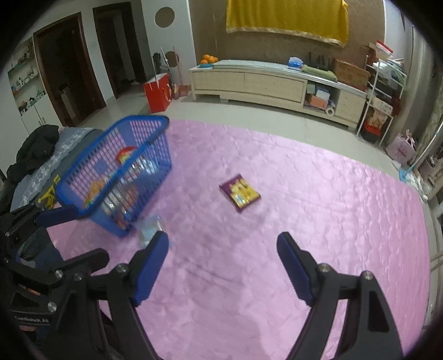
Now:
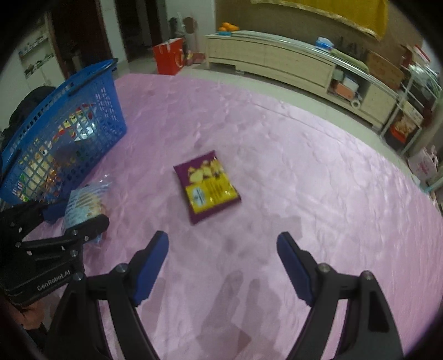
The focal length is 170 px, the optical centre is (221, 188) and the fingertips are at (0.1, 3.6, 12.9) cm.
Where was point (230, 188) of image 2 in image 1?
[254, 192]
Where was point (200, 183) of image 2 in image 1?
[238, 192]
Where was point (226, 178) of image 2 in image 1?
[251, 187]
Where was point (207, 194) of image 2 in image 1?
[243, 197]
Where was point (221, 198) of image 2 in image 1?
[251, 197]
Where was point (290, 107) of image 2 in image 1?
[276, 138]
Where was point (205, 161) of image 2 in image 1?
[237, 180]
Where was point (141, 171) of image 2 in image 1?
[197, 191]
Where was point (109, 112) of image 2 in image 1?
[163, 156]
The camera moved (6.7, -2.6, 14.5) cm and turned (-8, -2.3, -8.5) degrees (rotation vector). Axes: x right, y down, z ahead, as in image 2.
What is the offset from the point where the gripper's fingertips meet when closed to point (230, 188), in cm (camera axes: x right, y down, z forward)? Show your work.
Match in image 1: (254, 192)
Lens distortion: small
Without the rotation = (254, 192) rotated by (8, 2.3, 8.5) degrees = (262, 174)
Shift in x = 262 - 230 = 32 px
Pixels from centre = 262 - 221 = 41 px
Depth = (focal length · move right - pixels from centre · move ahead) / shift = (170 · 6.7 - 41 · 14.5) / 32 = (1139 - 594.5) / 32 = 544.5 / 32 = 17.0 cm
Right of the camera = (x - centre x) · depth / focal length = (230 - 221) · 17.0 / 170 = 0.9 cm
Down from the camera = (y - centre y) · depth / focal length = (188 - 188) · 17.0 / 170 = 0.0 cm
From the fingertips = (right, down, depth) - fingertips = (0.9, 0.0, 17.0) - (0.1, 3.6, 12.9) = (0.8, -3.6, 4.1) cm
Would closing now pinch that exact spot? no
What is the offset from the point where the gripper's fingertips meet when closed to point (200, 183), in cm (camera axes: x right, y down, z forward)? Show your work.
Match in image 1: (238, 192)
Lens distortion: small
Without the rotation = (238, 192) rotated by (8, 2.3, 8.5) degrees = (246, 171)
Shift in x = 246 - 200 = 46 px
Pixels from centre = 246 - 221 = 25 px
Depth = (focal length · move right - pixels from centre · move ahead) / shift = (170 · 6.7 - 25 · 14.5) / 46 = (1139 - 362.5) / 46 = 776.5 / 46 = 16.9 cm
Right of the camera = (x - centre x) · depth / focal length = (200 - 221) · 16.9 / 170 = -2.1 cm
Down from the camera = (y - centre y) · depth / focal length = (183 - 188) · 16.9 / 170 = -0.5 cm
From the fingertips = (right, down, depth) - fingertips = (-2.1, -0.5, 16.9) - (0.1, 3.6, 12.9) = (-2.2, -4.1, 4.0) cm
Would closing now pinch that exact spot? no
